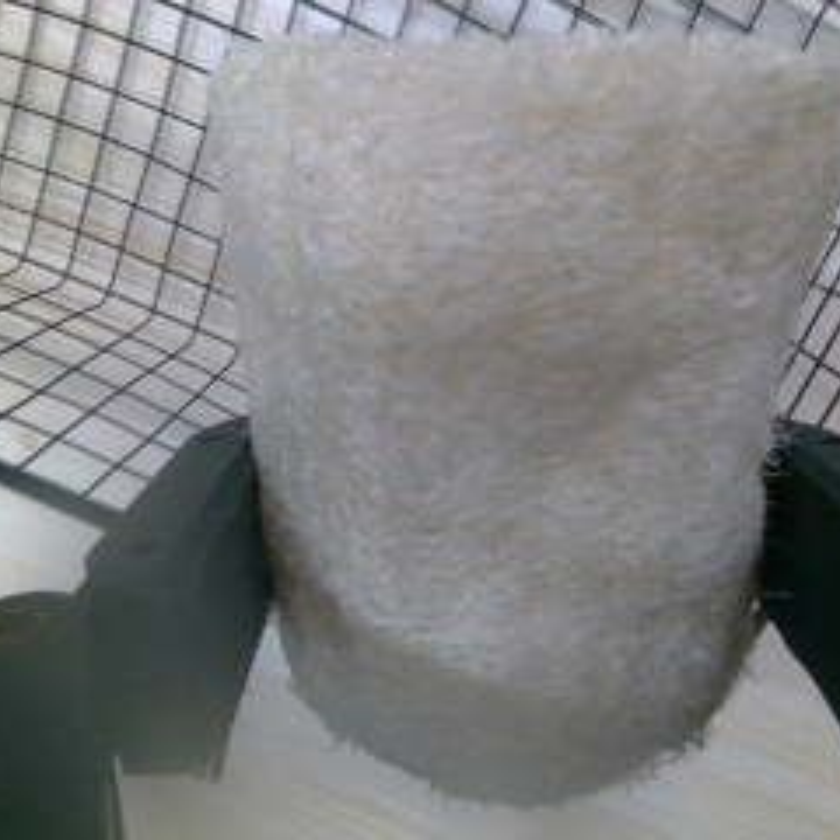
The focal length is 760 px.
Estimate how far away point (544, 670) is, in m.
0.076
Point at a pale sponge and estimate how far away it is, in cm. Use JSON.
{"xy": [530, 211], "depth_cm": 5.7}
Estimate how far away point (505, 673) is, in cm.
7.6
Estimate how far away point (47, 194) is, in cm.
20.9
